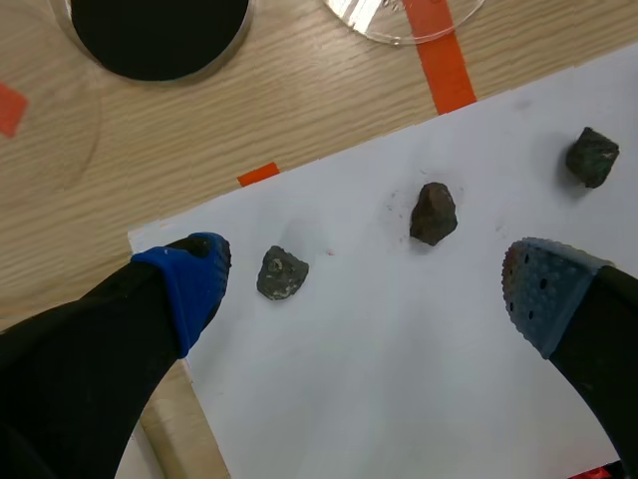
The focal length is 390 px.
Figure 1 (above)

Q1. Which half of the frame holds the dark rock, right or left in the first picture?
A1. right

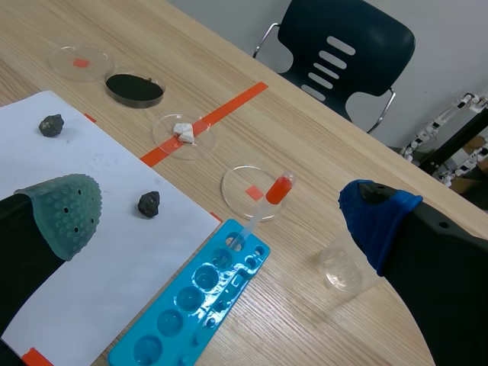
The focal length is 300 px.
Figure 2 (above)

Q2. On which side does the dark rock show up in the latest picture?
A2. left

